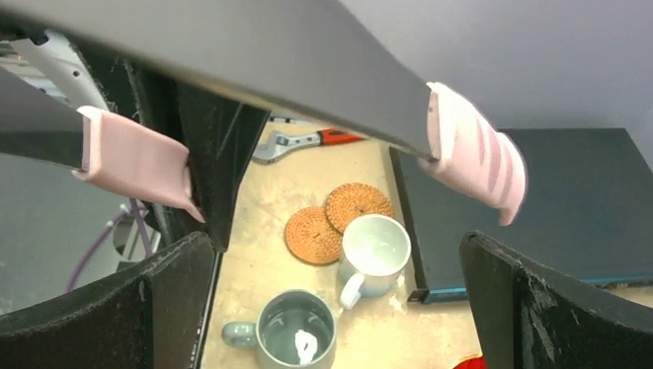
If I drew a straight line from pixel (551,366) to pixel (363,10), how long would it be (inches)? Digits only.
24.5
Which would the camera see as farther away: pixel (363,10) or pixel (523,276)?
pixel (363,10)
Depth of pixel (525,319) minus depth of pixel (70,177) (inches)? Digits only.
-22.8
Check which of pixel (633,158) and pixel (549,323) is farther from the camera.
pixel (633,158)
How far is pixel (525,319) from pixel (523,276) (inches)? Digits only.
0.4
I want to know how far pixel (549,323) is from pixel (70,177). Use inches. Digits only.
29.1
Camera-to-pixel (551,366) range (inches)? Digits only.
3.4
